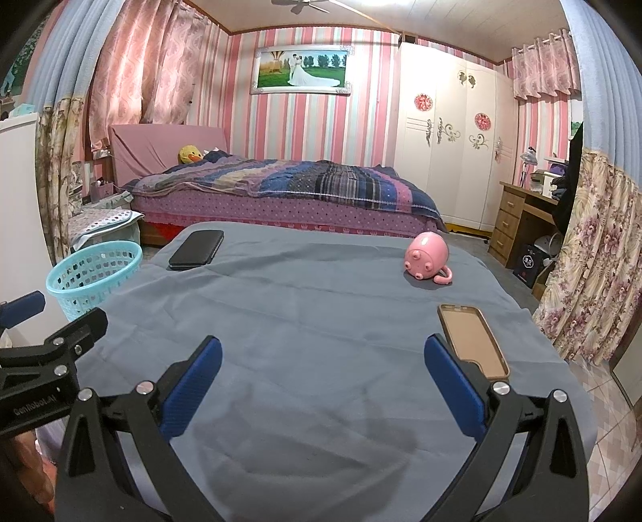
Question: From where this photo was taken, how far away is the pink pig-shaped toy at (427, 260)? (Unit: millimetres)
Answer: ~404 mm

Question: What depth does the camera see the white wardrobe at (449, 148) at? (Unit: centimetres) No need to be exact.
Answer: ~226 cm

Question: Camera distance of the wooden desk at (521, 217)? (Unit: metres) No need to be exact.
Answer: ~1.59 m

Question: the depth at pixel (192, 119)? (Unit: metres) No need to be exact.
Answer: ~2.28 m

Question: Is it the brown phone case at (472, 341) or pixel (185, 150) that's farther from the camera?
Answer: pixel (185, 150)

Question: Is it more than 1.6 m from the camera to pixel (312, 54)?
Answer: yes

